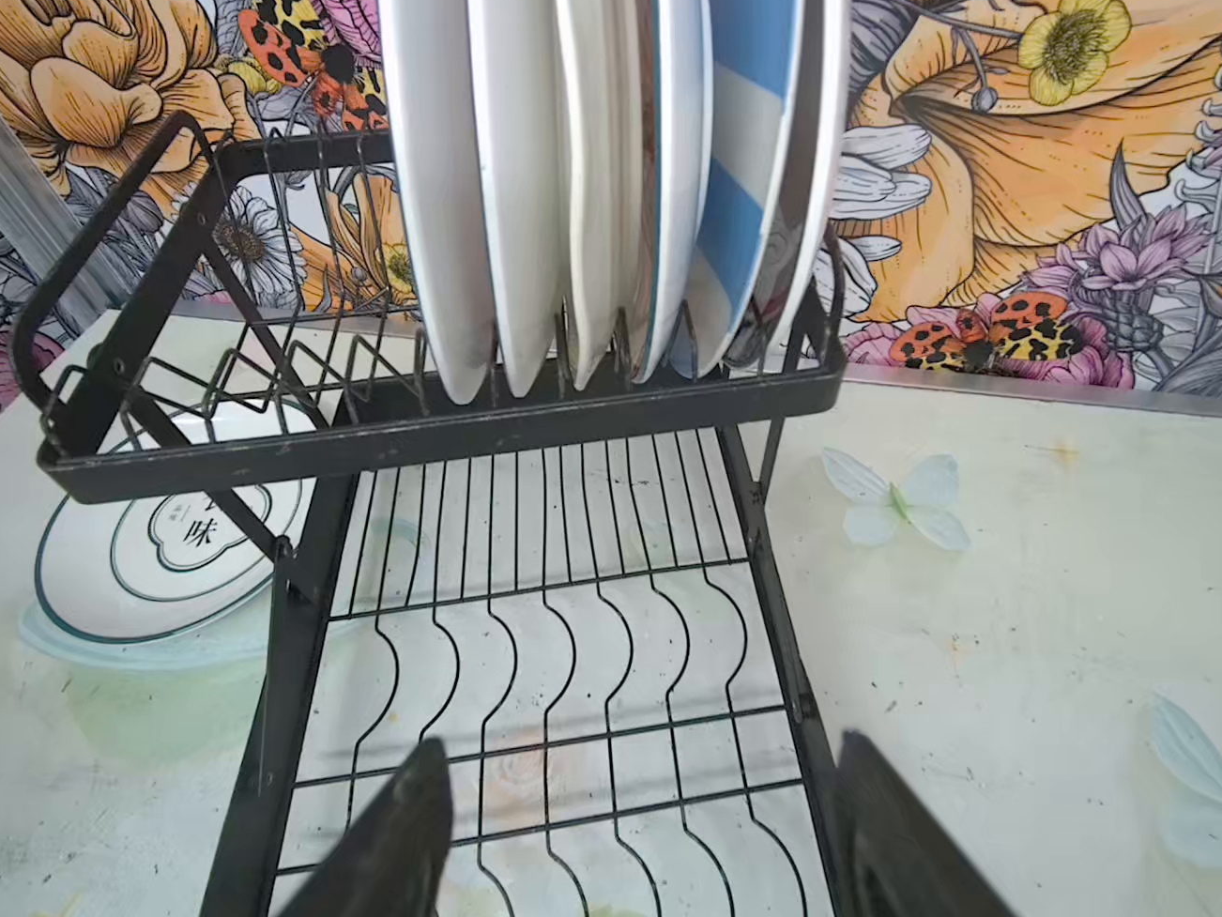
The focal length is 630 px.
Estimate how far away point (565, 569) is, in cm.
42.8
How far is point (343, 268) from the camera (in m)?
0.618
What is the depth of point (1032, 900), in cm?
32.1
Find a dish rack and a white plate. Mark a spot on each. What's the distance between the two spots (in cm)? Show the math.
Dish rack: pixel (499, 628), depth ~ 40.7 cm
White plate: pixel (424, 34), depth ~ 14.5 cm
Gap in the image plane ~ 21.6 cm
Depth gap = 40.7 - 14.5 = 26.2 cm
Distance = sqrt(gap in the image plane**2 + depth gap**2) = sqrt(21.6**2 + 26.2**2) = 34.0 cm
